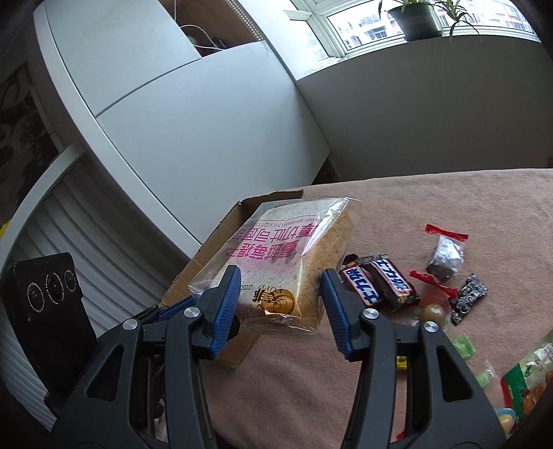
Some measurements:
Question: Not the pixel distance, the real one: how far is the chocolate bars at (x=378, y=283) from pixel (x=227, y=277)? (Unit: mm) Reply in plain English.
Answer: As the crow flies, the chocolate bars at (x=378, y=283) to pixel (x=227, y=277) is 158 mm.

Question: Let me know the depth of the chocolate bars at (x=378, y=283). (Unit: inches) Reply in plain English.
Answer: In camera coordinates, the chocolate bars at (x=378, y=283) has a depth of 7 in.

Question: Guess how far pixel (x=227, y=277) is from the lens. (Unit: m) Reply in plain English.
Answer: Pixel (x=227, y=277) has a depth from the camera of 0.10 m.

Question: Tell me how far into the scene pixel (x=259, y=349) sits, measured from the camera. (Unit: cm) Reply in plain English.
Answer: Pixel (x=259, y=349) sits 22 cm from the camera.

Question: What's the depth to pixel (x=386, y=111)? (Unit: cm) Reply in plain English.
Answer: Pixel (x=386, y=111) is at a depth of 57 cm.

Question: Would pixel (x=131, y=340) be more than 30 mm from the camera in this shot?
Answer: yes

